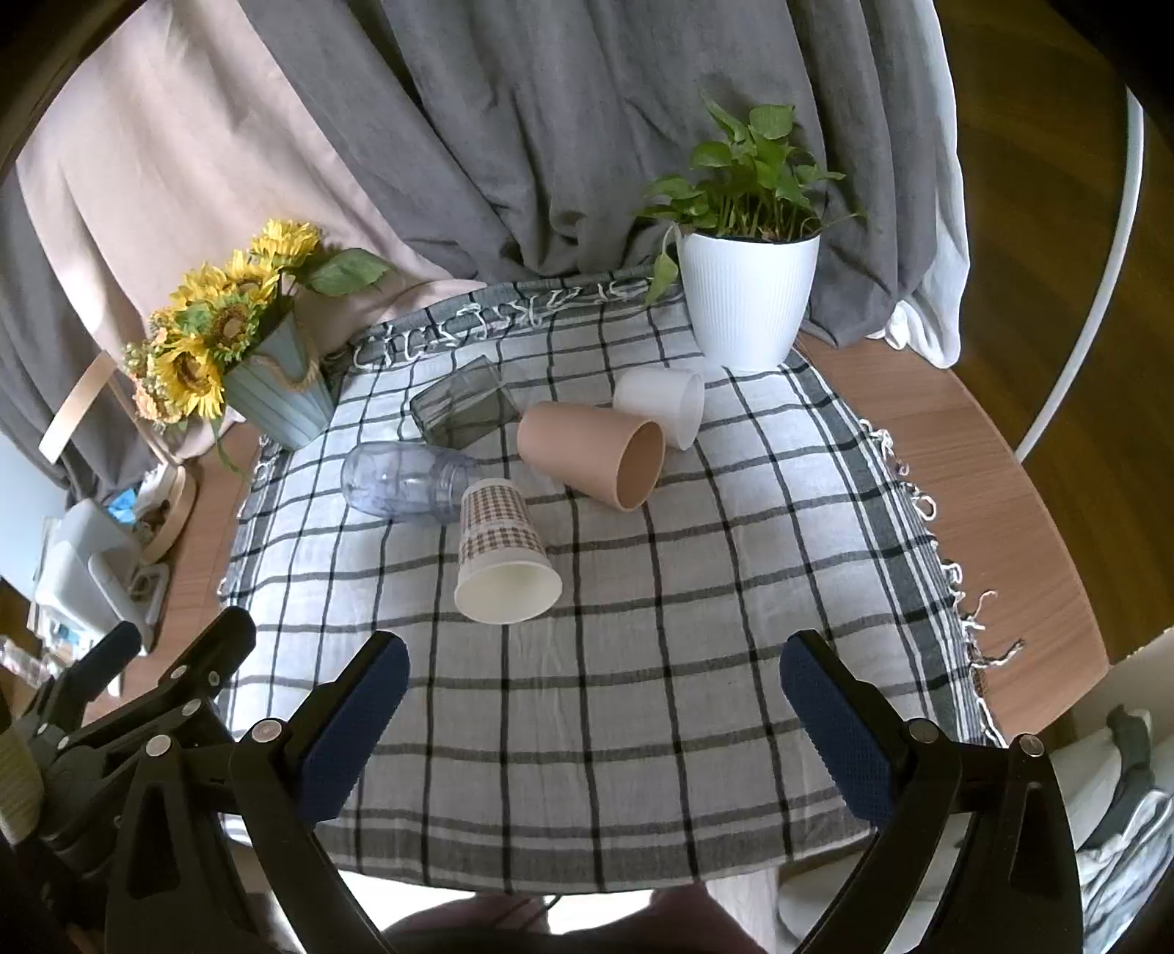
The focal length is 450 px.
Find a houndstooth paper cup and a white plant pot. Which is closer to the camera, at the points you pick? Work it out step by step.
Houndstooth paper cup: pixel (507, 581), depth ≈ 29.1 cm
White plant pot: pixel (748, 293), depth ≈ 35.8 cm
Comparison: 29.1 < 35.8
Answer: houndstooth paper cup
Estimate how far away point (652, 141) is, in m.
0.409
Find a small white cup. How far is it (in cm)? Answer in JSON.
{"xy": [670, 395], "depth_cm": 34.9}
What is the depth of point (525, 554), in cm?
28.8
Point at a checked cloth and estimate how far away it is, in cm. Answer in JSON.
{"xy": [621, 740], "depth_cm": 26.6}
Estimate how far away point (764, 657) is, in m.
0.281
